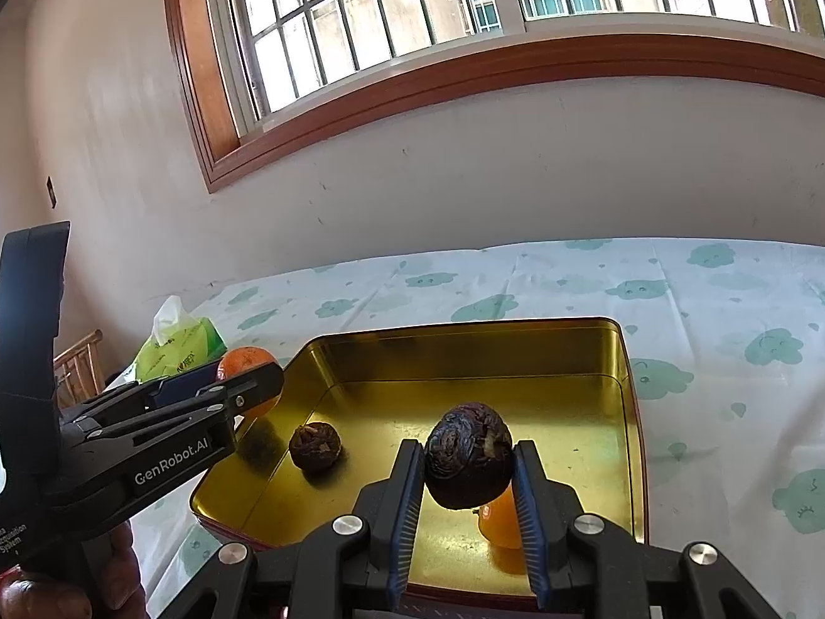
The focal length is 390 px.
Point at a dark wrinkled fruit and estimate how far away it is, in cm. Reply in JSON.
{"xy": [471, 460], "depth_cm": 11.2}
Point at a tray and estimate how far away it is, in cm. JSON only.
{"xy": [555, 378], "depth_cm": 27.4}
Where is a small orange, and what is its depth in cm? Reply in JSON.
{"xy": [241, 359], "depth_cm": 19.3}
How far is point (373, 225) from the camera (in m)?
0.695
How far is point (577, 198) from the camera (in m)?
0.553
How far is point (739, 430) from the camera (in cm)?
19.5
